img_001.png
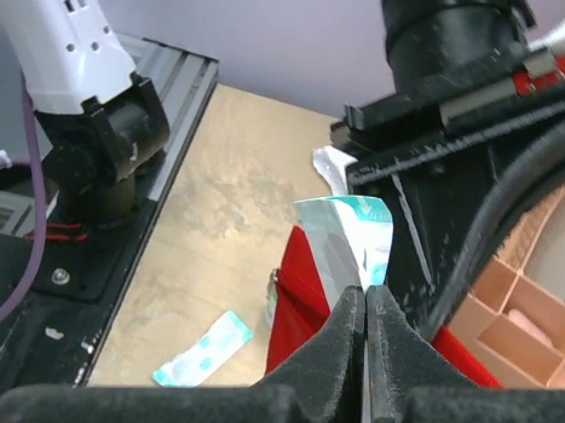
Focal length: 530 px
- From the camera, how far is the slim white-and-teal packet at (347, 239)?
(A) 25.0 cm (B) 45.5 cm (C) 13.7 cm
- C
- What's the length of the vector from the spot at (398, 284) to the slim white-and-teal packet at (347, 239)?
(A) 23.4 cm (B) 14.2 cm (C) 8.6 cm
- C
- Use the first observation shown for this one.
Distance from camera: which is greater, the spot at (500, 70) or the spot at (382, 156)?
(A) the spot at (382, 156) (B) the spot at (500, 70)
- A
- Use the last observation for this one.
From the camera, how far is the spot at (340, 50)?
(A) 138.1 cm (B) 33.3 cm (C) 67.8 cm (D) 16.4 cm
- C
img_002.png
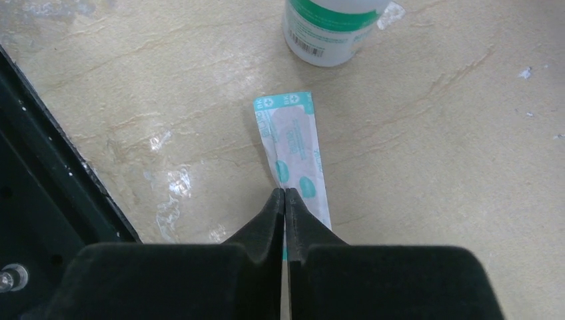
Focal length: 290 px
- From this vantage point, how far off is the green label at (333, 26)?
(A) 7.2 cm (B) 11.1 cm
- B
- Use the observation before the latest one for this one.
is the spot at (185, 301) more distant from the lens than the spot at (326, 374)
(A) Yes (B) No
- A
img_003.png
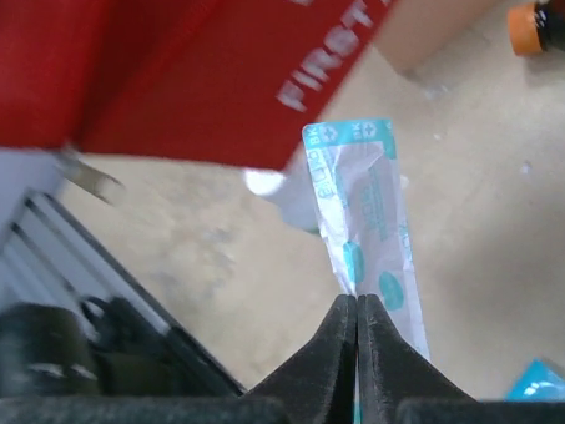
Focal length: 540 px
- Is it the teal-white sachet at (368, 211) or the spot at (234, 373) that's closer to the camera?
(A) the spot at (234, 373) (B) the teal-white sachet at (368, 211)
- B
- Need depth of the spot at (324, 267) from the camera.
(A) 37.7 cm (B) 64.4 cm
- A
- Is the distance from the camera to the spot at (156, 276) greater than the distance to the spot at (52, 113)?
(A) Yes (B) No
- A
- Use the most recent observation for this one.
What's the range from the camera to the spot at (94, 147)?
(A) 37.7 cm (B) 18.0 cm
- B
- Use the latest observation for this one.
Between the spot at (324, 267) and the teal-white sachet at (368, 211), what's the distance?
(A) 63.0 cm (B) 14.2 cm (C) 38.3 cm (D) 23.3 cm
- D
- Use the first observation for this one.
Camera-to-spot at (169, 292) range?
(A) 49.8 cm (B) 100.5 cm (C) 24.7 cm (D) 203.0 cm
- A
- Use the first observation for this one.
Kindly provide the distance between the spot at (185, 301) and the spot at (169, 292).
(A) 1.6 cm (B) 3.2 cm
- A
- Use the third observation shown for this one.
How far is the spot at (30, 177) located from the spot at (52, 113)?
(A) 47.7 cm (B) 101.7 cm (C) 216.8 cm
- A
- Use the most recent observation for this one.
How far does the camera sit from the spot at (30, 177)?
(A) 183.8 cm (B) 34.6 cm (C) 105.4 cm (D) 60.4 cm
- D
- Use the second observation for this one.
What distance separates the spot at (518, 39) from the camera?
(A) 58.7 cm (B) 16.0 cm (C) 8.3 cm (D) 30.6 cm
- B
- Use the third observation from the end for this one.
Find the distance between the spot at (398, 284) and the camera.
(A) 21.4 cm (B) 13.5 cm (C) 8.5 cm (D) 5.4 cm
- A
